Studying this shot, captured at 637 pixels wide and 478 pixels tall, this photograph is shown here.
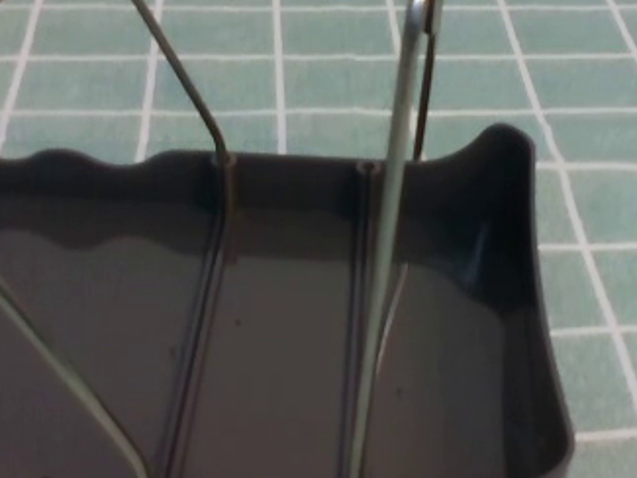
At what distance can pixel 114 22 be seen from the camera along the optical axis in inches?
19.24

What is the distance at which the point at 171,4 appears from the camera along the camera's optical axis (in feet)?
1.640

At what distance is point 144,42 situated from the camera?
48.0cm

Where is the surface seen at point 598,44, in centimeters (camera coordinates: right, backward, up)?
(11.7, -49.1, 8.2)

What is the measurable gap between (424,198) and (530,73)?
0.351ft

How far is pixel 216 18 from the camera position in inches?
19.43

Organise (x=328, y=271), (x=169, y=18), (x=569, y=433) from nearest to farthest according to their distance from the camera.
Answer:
(x=569, y=433)
(x=328, y=271)
(x=169, y=18)

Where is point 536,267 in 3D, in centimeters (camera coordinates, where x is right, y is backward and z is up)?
(6.3, -34.3, -0.8)

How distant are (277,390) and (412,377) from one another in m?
0.040

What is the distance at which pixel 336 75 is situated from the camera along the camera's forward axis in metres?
0.467

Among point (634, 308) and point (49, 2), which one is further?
point (49, 2)

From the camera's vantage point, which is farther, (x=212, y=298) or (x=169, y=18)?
(x=169, y=18)

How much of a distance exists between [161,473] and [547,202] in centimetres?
16.8

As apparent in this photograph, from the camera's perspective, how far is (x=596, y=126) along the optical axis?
446 mm

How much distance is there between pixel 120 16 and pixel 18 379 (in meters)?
0.196

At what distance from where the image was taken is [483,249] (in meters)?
0.388

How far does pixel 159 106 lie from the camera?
449mm

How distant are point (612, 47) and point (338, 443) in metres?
0.239

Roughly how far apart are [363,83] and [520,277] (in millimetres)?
131

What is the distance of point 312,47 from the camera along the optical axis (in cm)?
48.0

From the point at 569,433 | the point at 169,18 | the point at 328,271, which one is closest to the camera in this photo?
the point at 569,433

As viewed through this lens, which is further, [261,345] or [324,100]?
[324,100]

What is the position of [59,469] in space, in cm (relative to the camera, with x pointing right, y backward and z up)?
(-6.9, -32.4, -6.1)
